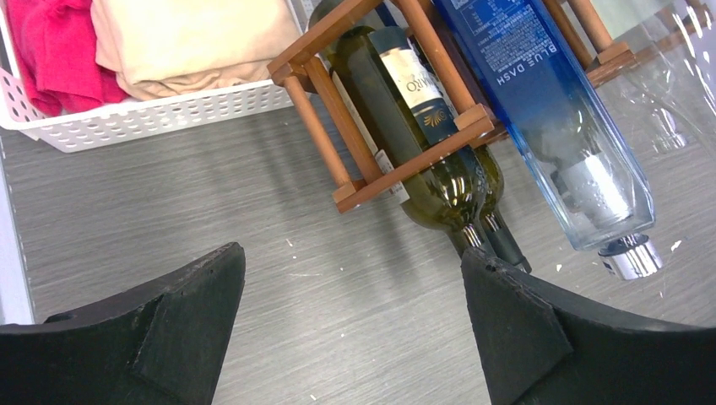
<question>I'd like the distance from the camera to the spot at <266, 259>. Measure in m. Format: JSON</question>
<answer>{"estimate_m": 0.404}</answer>
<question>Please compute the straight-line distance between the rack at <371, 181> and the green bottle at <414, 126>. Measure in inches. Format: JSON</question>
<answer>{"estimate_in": 2.1}</answer>
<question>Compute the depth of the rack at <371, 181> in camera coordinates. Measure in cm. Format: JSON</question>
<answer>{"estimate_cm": 28.5}</answer>
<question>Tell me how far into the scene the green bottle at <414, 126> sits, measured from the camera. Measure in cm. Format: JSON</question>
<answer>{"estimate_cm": 28.0}</answer>
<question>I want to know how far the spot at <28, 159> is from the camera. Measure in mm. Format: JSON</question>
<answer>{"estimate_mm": 364}</answer>
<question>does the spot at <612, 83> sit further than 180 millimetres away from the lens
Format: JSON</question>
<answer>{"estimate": true}</answer>
